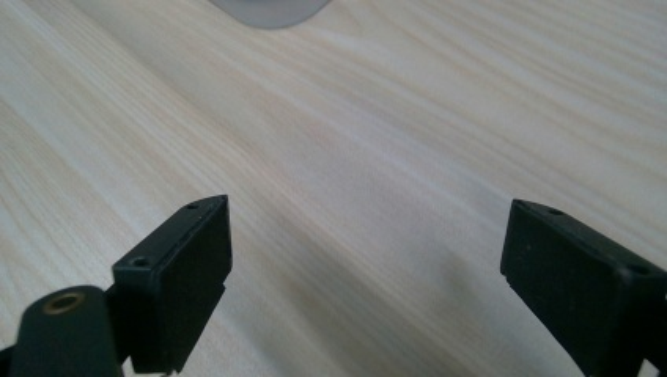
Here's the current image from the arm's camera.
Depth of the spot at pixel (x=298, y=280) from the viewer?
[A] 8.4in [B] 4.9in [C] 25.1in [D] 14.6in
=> B
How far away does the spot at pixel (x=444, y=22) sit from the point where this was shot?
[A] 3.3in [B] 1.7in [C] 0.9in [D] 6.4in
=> D
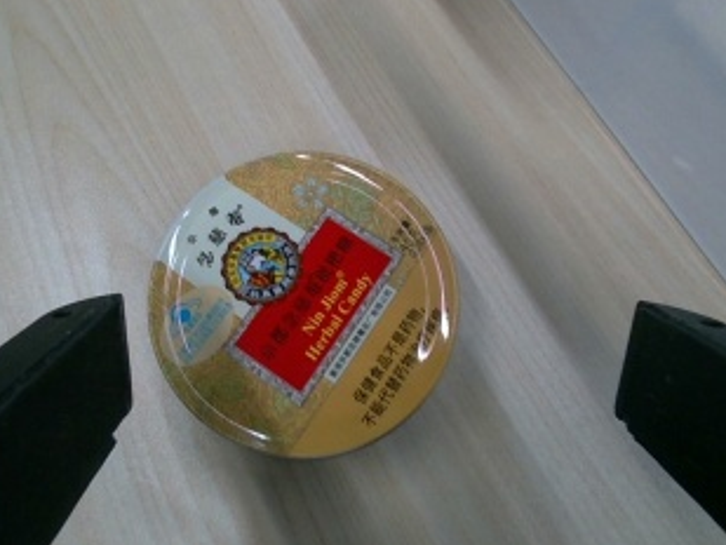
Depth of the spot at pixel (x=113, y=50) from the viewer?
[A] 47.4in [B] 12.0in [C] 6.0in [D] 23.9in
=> C
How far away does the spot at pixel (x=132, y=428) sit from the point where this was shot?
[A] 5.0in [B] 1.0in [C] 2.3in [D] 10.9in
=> A
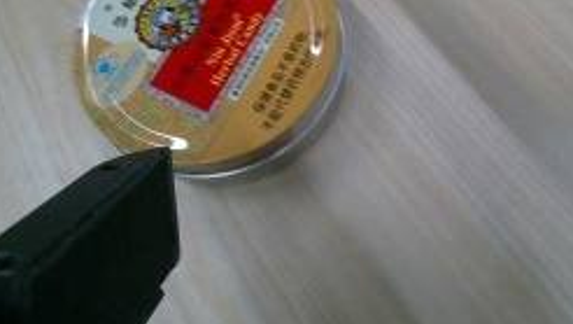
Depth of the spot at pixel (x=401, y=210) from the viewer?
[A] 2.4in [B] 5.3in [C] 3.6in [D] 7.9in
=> B
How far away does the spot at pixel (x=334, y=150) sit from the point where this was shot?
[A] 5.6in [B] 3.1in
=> A
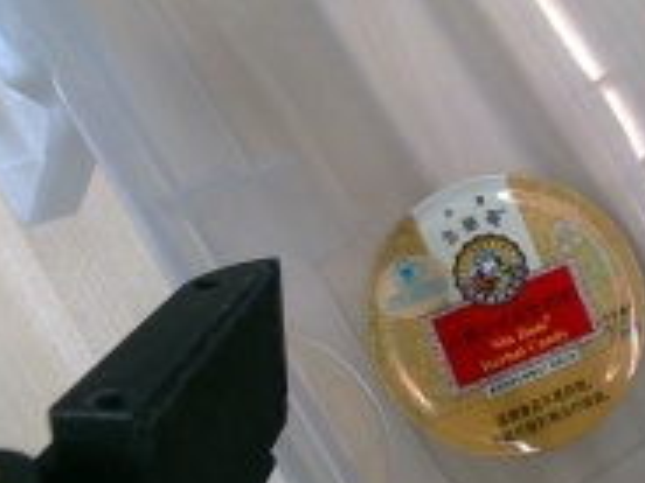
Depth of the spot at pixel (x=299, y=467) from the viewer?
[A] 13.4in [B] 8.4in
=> B
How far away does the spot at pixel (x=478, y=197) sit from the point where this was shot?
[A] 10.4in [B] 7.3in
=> B
